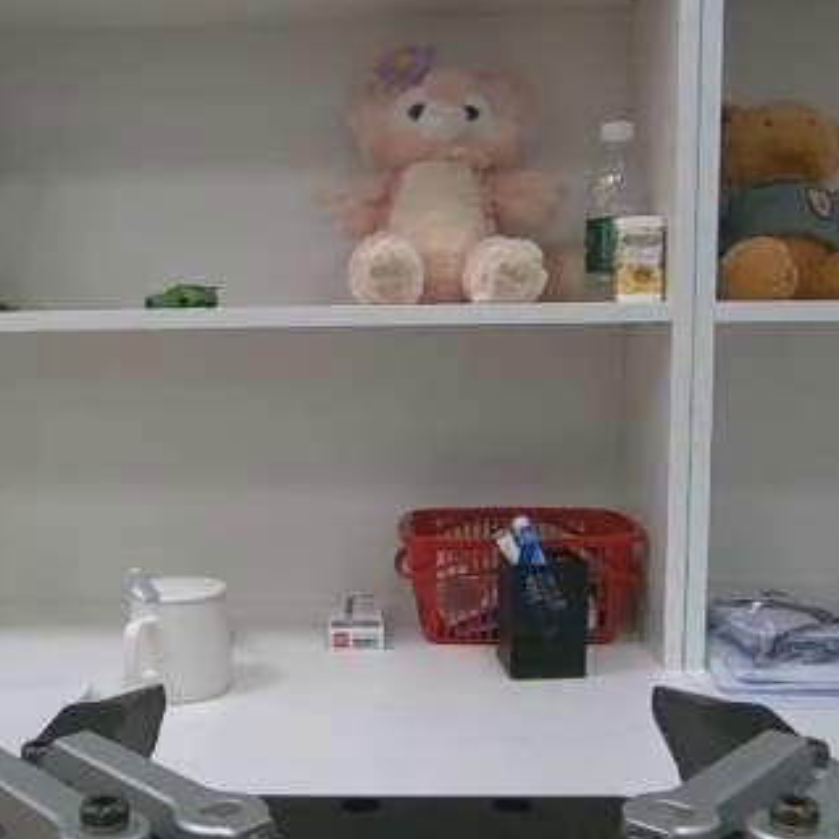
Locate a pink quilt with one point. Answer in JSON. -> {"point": null}
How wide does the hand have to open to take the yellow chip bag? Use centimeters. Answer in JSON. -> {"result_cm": null}
